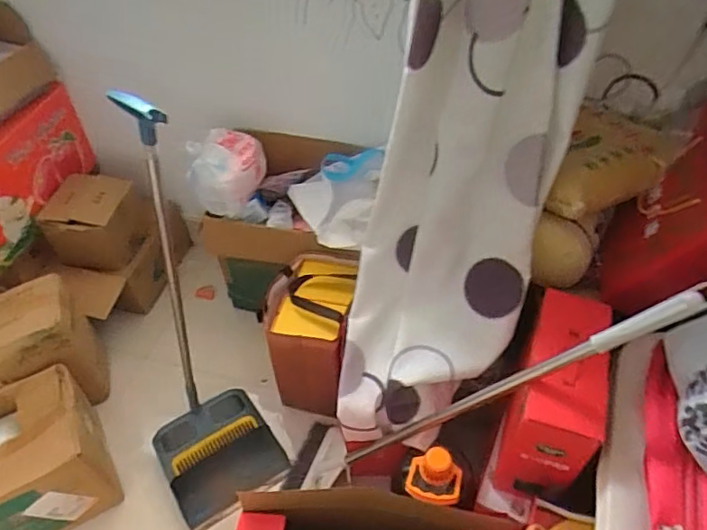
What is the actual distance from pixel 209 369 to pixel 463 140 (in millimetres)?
866

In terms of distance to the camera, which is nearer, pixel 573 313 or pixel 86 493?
pixel 573 313

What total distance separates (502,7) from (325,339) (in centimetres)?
65.0

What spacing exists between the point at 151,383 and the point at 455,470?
2.736 ft

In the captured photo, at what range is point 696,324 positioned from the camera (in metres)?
0.767

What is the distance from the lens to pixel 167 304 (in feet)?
4.638

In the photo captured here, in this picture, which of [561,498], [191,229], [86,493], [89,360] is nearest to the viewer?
[561,498]

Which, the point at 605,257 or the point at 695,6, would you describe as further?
the point at 605,257

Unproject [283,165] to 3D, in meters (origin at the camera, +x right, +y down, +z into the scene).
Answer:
(-0.173, -0.247, 1.374)

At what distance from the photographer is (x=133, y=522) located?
3.765 ft

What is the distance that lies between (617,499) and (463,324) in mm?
351

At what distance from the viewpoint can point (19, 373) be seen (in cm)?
112.4

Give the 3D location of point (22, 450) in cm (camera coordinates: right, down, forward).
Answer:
(-63.3, 35.5, 105.4)

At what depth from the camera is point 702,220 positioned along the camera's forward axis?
0.817 meters

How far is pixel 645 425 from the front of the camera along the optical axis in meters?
0.785

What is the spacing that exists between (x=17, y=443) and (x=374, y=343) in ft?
2.400

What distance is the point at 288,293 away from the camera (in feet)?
3.762

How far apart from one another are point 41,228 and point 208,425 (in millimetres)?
622

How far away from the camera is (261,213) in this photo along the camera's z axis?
4.110ft

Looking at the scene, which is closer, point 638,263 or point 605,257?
point 638,263

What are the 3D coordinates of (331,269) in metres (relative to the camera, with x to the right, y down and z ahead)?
(-0.048, 0.009, 1.197)

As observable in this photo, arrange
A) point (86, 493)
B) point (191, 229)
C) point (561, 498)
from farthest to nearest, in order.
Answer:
point (191, 229) > point (86, 493) > point (561, 498)

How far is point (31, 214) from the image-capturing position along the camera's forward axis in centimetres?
130.0
